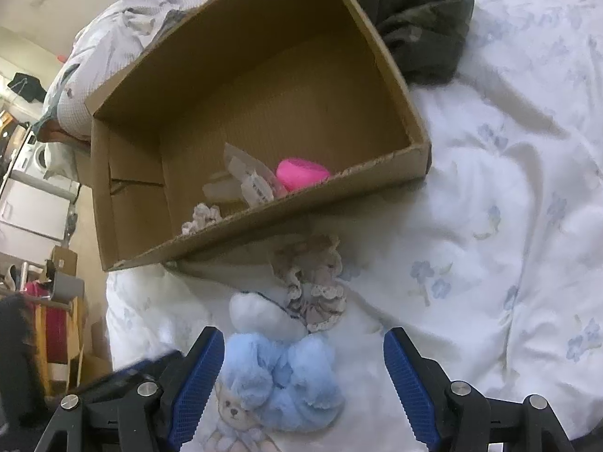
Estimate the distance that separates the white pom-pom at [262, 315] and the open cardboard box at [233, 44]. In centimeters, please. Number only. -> 24
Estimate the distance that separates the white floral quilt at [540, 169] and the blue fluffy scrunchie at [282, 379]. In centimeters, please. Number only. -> 23
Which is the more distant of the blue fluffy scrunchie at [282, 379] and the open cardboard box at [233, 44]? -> open cardboard box
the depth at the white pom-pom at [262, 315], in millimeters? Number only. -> 177
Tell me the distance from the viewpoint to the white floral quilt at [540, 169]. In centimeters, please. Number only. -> 14
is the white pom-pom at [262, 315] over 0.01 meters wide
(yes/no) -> Yes
